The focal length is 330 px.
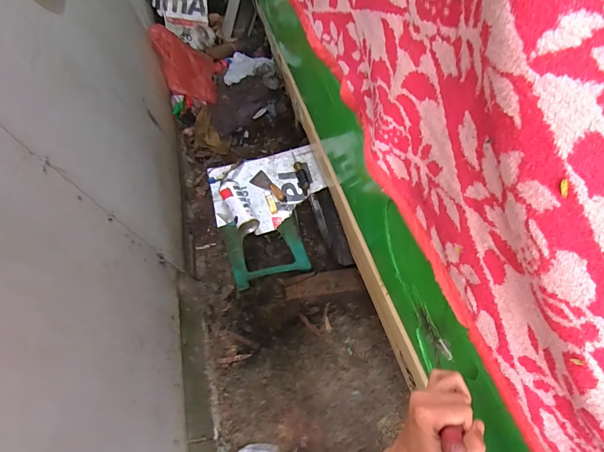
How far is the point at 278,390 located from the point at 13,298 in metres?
0.913

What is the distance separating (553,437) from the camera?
0.284m

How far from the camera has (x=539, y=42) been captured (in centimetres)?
19.7

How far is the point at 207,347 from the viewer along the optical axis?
1342 mm

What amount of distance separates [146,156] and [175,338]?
2.120ft

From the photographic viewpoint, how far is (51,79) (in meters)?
0.938

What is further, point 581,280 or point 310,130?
point 310,130

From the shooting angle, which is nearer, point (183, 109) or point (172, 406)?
point (172, 406)

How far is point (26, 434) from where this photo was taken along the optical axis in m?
0.576

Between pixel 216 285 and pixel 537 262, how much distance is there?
132.8 centimetres

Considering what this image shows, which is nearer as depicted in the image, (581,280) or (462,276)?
(581,280)

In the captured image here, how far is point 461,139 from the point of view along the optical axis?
312mm

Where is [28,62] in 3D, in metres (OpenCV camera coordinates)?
(-0.620, -0.370, 0.868)

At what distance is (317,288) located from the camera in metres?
1.327

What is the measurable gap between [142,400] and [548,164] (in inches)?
38.86

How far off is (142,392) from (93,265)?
0.343 m

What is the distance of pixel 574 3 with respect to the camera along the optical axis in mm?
182

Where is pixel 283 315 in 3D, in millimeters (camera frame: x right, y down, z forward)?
(-72, 382, 1390)

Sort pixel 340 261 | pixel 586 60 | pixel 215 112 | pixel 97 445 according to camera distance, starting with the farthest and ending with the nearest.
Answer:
1. pixel 215 112
2. pixel 340 261
3. pixel 97 445
4. pixel 586 60

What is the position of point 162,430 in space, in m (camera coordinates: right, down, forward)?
(-0.363, 0.543, 0.875)

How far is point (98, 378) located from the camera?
717 mm

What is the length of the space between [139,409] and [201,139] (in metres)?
1.268

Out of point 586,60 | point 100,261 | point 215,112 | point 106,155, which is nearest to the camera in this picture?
point 586,60
